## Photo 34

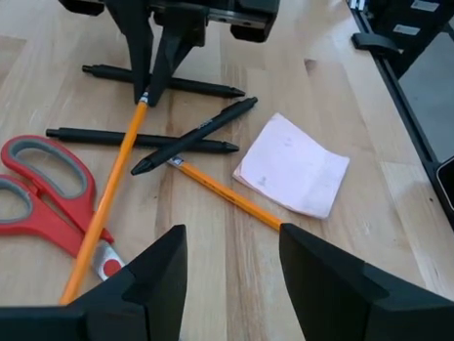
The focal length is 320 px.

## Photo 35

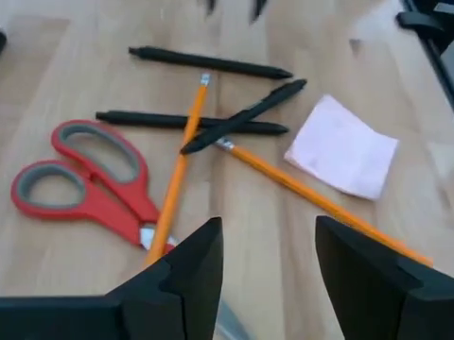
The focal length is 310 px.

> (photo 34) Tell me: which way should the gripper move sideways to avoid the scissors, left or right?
Right
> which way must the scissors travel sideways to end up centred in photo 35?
Right
